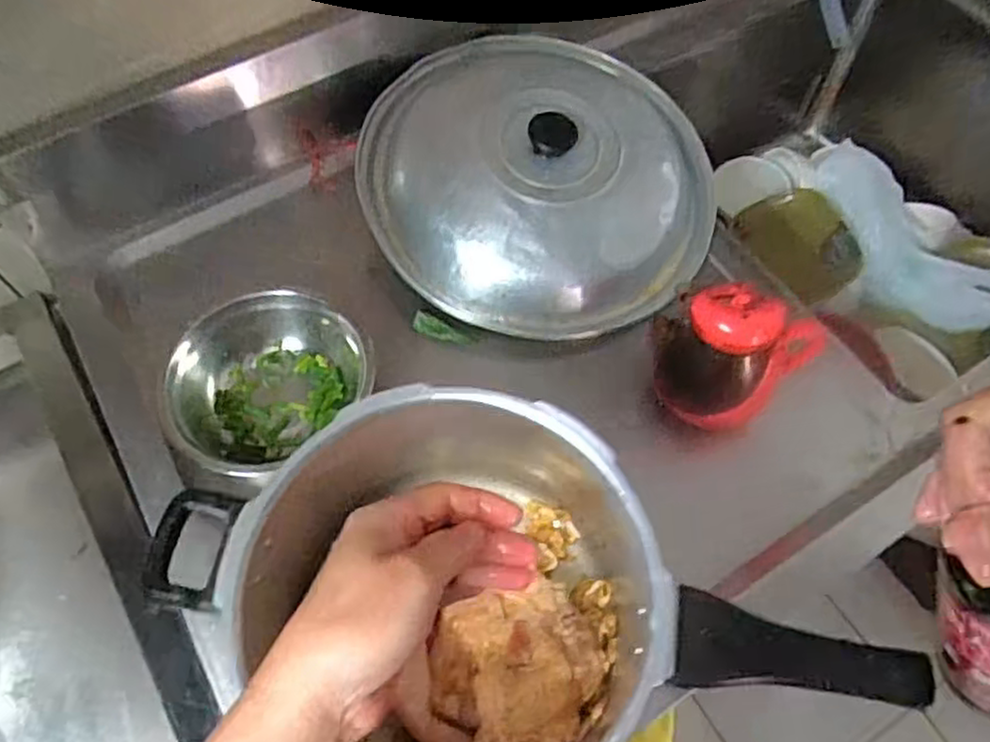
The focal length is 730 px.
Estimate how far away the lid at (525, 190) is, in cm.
68.3
